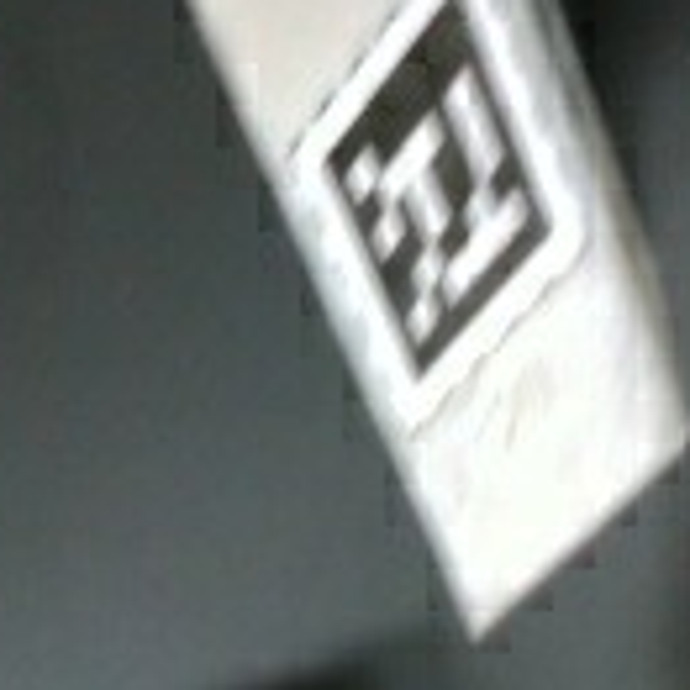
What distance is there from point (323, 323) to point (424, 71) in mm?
50

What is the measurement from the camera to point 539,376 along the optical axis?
0.101 metres

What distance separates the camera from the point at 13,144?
0.142m

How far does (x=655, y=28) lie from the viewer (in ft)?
0.397

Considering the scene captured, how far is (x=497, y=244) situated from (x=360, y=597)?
0.214ft

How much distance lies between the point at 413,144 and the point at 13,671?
117 mm

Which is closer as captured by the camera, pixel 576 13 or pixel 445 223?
pixel 445 223

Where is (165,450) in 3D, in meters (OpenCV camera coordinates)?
(-0.033, 0.011, 0.152)

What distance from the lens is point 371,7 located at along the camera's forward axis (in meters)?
0.095

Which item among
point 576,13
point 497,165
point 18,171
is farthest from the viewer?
point 18,171

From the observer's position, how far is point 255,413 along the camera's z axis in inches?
5.79

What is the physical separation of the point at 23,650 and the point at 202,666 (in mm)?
38

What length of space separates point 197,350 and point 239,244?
14 mm

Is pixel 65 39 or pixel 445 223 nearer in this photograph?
pixel 445 223

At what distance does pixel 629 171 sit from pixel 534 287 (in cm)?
3.6

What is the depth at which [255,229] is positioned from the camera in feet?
0.455

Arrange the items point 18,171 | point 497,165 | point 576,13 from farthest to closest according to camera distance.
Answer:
point 18,171 → point 576,13 → point 497,165

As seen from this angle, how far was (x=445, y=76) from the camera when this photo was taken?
9.5cm

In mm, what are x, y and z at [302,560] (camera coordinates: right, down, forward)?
(-8, 22, 153)

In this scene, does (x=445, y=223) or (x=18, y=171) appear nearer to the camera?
(x=445, y=223)

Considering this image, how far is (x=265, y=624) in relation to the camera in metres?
0.158

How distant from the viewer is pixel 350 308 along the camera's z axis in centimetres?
10.3

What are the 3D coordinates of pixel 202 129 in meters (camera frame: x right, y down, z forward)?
(-0.023, -0.020, 0.136)
